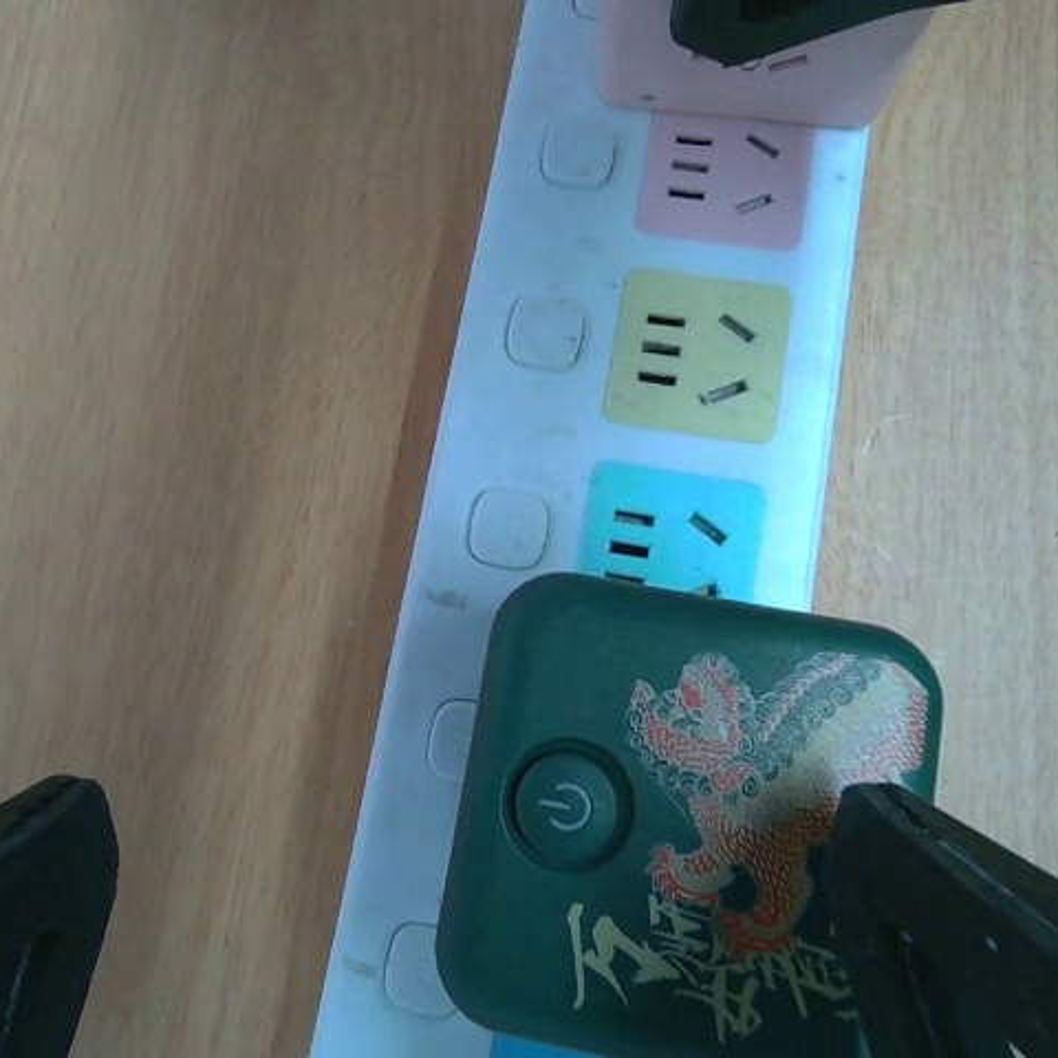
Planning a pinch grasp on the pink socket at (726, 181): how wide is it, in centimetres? 3.3 cm.
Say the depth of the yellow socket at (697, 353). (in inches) 6.8 in.
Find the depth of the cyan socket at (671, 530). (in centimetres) 16.7 cm.
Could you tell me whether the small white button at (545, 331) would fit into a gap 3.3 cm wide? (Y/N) Y.
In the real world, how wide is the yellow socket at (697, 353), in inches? 1.3 in.
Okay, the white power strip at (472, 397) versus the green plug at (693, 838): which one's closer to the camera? The green plug.
